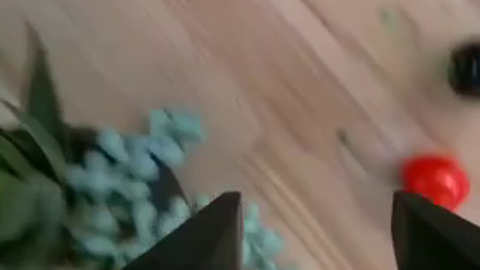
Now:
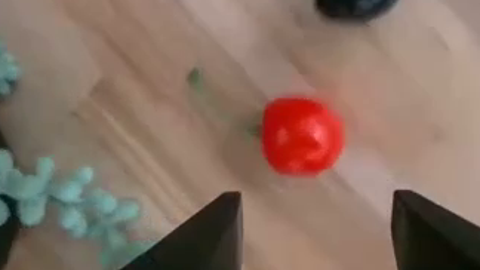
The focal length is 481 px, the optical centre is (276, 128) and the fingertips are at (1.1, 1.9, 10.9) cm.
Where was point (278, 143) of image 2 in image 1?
[420, 190]
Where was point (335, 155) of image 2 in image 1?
[463, 199]
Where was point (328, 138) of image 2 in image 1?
[457, 187]
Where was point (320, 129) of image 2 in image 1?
[451, 180]
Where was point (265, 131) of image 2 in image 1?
[406, 180]
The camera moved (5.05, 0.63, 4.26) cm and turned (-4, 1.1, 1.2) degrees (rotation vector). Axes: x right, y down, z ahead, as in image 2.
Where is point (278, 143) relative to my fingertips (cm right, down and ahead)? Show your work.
In image 1: (420, 190)
Lens distortion: small
Without the rotation = (420, 190) rotated by (4, -1.1, -1.2) degrees = (410, 153)
Shift in x = 410 - 278 = 132 px
Pixels from centre = 410 - 276 = 134 px
Depth = (focal length * move right - pixels from centre * move ahead) / shift = (481 * 5.05 - 134 * 4.26) / 132 = (2429.05 - 570.84) / 132 = 1858.21 / 132 = 14.1 cm
Right of the camera = (x - centre x) * depth / focal length = (278 - 276) * 14.1 / 481 = 0.1 cm
Down from the camera = (y - centre y) * depth / focal length = (143 - 128) * 14.1 / 481 = 0.4 cm
Offset = (right, down, depth) - fingertips = (0.1, 0.4, 14.1) - (1.1, 1.9, 10.9) = (-1.0, -1.5, 3.2) cm
Between the fingers? no
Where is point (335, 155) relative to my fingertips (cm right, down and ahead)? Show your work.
In image 1: (463, 199)
Lens distortion: small
Without the rotation = (463, 199) rotated by (4, -1.1, -1.2) degrees = (452, 161)
Shift in x = 452 - 335 = 117 px
Pixels from centre = 452 - 276 = 176 px
Depth = (focal length * move right - pixels from centre * move ahead) / shift = (481 * 5.05 - 176 * 4.26) / 117 = (2429.05 - 749.76) / 117 = 1679.29 / 117 = 14.4 cm
Right of the camera = (x - centre x) * depth / focal length = (335 - 276) * 14.4 / 481 = 1.8 cm
Down from the camera = (y - centre y) * depth / focal length = (155 - 128) * 14.4 / 481 = 0.8 cm
Offset = (right, down, depth) - fingertips = (1.8, 0.8, 14.4) - (1.1, 1.9, 10.9) = (0.7, -1.1, 3.5) cm
Between the fingers? no
